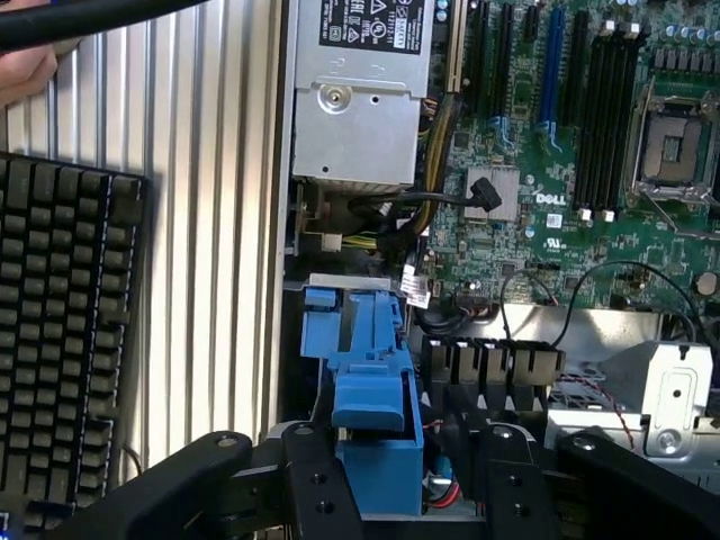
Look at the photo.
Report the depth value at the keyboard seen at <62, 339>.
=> Estimated at 36.6cm.
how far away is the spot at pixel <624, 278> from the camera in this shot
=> Maybe 39.1cm.
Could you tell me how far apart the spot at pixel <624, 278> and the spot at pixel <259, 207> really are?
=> It's about 33.1cm.
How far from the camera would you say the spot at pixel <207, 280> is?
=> Looks like 39.7cm.
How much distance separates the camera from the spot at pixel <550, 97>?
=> Roughly 36.3cm.
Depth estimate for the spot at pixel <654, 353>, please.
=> I'd say 31.6cm.
